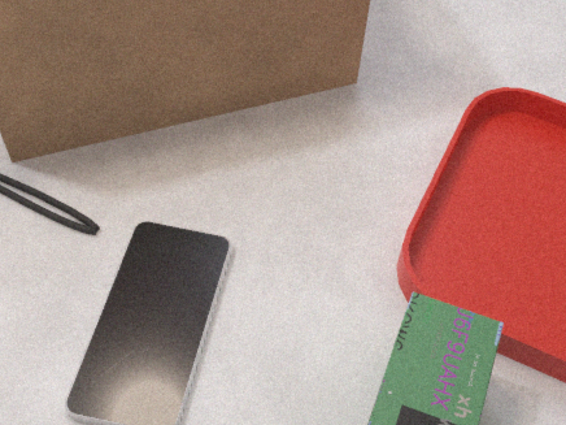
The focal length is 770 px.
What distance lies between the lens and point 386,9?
0.756 m

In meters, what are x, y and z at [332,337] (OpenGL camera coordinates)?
(0.036, -0.089, -0.549)

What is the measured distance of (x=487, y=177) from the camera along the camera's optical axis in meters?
0.636

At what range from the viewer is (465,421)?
1.454 ft

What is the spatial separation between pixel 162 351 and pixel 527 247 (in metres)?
0.289

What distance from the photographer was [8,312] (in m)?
0.552

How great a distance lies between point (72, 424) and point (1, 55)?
0.833 ft

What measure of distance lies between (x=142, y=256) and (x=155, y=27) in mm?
167

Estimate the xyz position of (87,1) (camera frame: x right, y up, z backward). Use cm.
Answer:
(-13.2, 14.2, -53.3)

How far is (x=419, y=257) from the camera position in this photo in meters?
0.587

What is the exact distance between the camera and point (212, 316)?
1.810 feet

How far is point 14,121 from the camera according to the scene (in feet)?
1.952

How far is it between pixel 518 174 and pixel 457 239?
0.295 ft

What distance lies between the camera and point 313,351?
0.542 metres

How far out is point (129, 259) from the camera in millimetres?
571

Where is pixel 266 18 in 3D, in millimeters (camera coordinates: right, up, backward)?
(-12, 149, -599)
